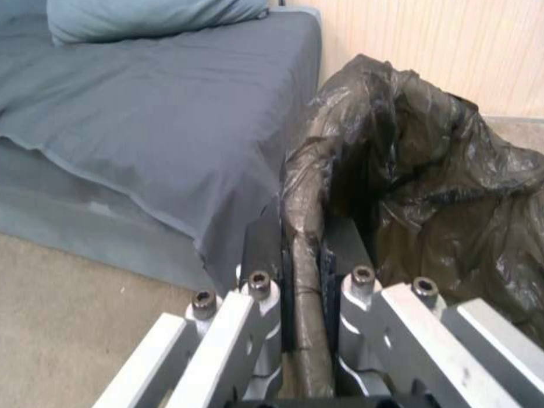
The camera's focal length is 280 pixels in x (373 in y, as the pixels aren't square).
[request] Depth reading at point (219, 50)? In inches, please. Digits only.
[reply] 29.7
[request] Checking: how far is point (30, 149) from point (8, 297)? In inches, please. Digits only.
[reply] 15.4
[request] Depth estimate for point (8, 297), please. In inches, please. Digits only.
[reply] 27.1
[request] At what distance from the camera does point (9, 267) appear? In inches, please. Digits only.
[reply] 29.6
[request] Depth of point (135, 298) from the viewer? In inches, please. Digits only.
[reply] 26.0
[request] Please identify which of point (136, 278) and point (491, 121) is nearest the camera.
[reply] point (136, 278)
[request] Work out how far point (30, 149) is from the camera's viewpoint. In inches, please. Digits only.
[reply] 19.1
